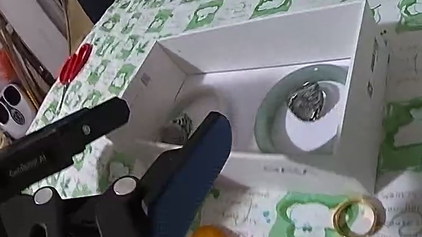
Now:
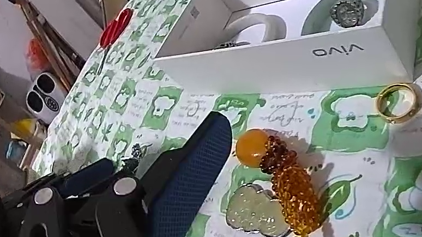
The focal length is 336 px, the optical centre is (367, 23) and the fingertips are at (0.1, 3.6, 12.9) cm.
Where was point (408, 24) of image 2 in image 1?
[370, 134]
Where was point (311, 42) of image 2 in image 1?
[261, 161]
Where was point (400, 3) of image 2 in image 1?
[362, 112]
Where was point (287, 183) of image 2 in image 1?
out of view
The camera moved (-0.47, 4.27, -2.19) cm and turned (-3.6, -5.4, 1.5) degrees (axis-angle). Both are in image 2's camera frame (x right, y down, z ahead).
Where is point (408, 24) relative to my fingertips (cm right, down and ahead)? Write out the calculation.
Same point in image 1: (370, 134)
Lens distortion: small
Corrected for the turn = (370, 134) rotated by (3.6, 5.4, -1.5) degrees = (404, 111)
Parallax in y = 111 - 24 = 87 px
Pixels from centre = 111 - 23 = 88 px
Depth = (focal length * move down - pixels from centre * move ahead) / parallax = (336 * 4.27 - 88 * (-2.19)) / 87 = (1434.72 - (-192.72)) / 87 = 1627.44 / 87 = 18.7 cm
Right of the camera = (x - centre x) * depth / focal length = (408 - 367) * 18.7 / 336 = 2.3 cm
Down from the camera = (y - centre y) * depth / focal length = (24 - 23) * 18.7 / 336 = 0.1 cm
Offset = (right, down, depth) - fingertips = (2.3, 0.1, 18.7) - (0.1, 3.6, 12.9) = (2.2, -3.5, 5.8) cm
If I closed now, would that point be between the fingertips? no
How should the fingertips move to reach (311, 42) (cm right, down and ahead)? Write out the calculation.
Same point in image 1: (261, 161)
Lens distortion: too large to triangulate
Depth ~ 15.9 cm
Right of the camera = (x - centre x) * depth / focal length = (311 - 367) * 15.9 / 336 = -2.6 cm
Down from the camera = (y - centre y) * depth / focal length = (42 - 23) * 15.9 / 336 = 0.9 cm
Offset = (right, down, depth) - fingertips = (-2.6, 0.9, 15.9) - (0.1, 3.6, 12.9) = (-2.7, -2.7, 3.0) cm
If I closed now, would that point be between the fingertips? no
